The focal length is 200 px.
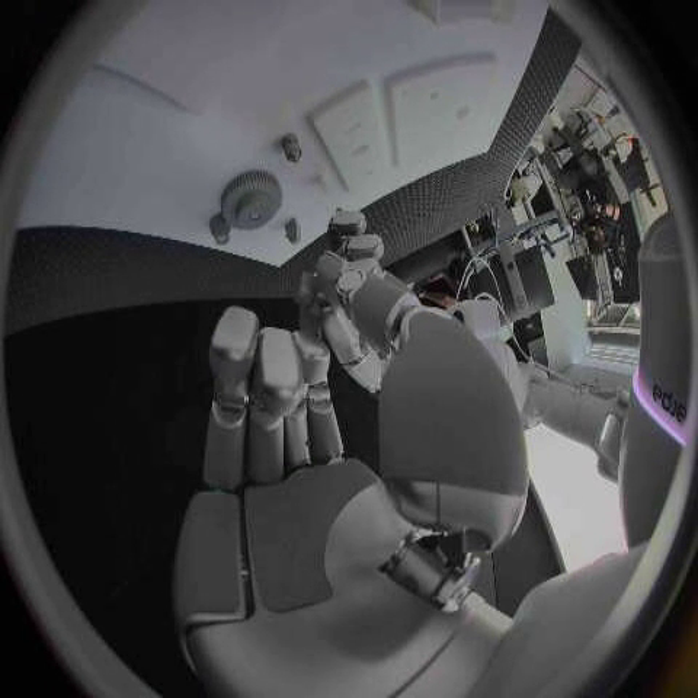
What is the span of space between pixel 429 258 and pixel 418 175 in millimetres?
1164

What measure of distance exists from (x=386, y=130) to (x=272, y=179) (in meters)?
0.116

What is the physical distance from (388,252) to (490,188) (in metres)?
0.311

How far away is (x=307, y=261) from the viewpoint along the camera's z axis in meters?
0.383

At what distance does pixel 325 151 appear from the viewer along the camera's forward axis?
0.151m

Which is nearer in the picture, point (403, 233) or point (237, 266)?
point (237, 266)

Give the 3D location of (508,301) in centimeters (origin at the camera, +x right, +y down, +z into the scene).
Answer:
(100.0, -22.6, 92.9)

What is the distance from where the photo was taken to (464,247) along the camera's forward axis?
43.03 inches

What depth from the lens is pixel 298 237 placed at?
23.2cm

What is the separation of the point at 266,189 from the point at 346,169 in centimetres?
8.9

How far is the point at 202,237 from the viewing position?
0.173m

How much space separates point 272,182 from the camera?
0.497 feet

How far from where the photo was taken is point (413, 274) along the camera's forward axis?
132.9 centimetres

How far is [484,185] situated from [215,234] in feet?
1.623

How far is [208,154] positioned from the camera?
0.328 feet

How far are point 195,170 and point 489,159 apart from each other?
40.7 cm

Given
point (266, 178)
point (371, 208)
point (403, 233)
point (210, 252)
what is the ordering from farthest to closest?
1. point (403, 233)
2. point (371, 208)
3. point (210, 252)
4. point (266, 178)

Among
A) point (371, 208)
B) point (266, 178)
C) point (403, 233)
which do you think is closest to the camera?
point (266, 178)

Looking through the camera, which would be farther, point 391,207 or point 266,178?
point 391,207

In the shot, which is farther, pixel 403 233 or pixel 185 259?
pixel 403 233

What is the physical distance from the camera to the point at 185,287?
0.236 m

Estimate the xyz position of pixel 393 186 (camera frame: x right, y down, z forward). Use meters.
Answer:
(0.073, -0.189, 0.245)

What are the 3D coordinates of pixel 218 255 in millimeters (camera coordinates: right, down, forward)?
(-169, -101, 224)
